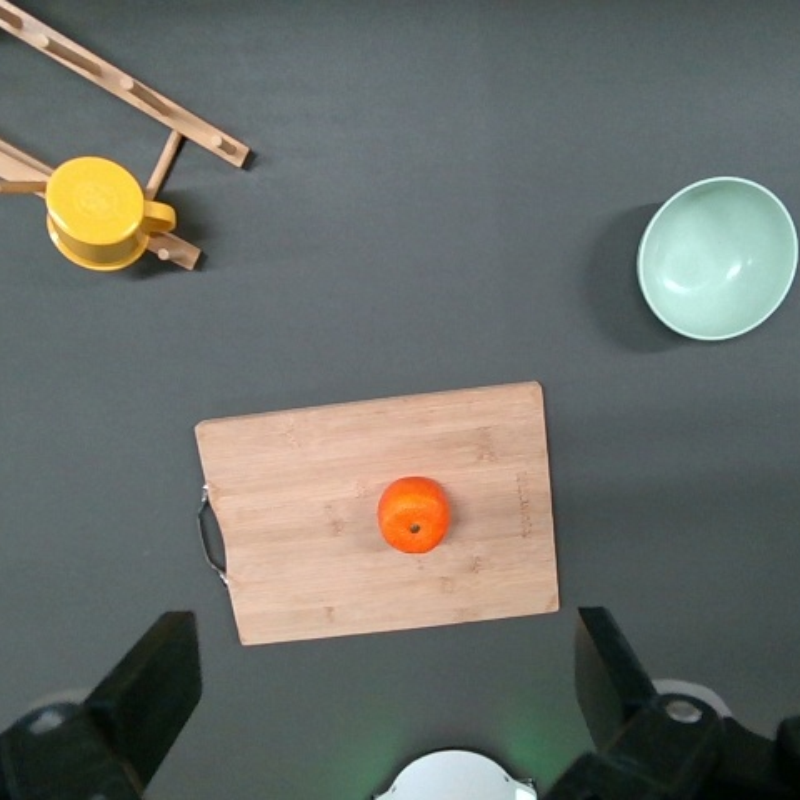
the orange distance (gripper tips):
40.9cm
